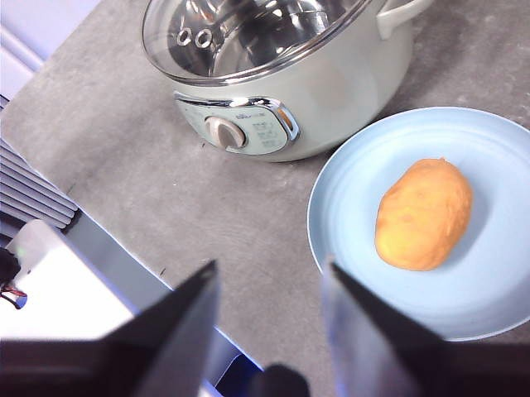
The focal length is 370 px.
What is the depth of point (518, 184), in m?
0.298
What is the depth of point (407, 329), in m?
0.086
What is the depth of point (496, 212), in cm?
29.7
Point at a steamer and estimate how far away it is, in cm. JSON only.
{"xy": [331, 92], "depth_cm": 30.5}
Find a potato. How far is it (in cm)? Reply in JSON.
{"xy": [425, 215], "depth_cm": 26.4}
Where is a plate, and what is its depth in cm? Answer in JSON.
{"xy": [347, 199], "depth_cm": 34.8}
